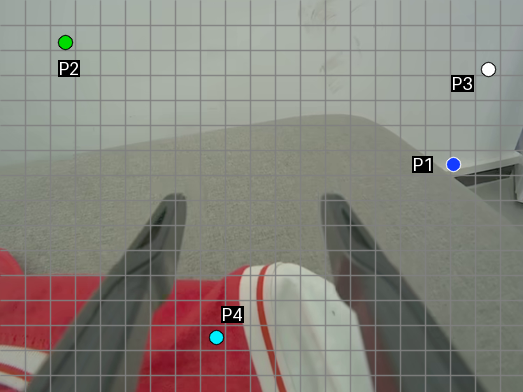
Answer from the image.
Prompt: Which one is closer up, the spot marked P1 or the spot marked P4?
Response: the spot marked P4

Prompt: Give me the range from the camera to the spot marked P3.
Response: 71.3 cm

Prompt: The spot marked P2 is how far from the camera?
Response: 49.8 cm

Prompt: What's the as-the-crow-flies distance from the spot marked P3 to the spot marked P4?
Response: 80.5 cm

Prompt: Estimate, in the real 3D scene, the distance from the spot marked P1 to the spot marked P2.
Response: 86.4 cm

